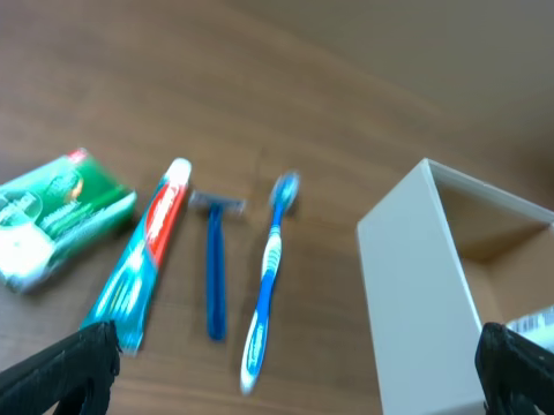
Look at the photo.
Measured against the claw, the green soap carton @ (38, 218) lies left.
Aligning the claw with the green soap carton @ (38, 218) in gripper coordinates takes 5.9 in left and 1.1 in down.
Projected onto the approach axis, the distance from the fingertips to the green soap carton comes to 4.7 in.
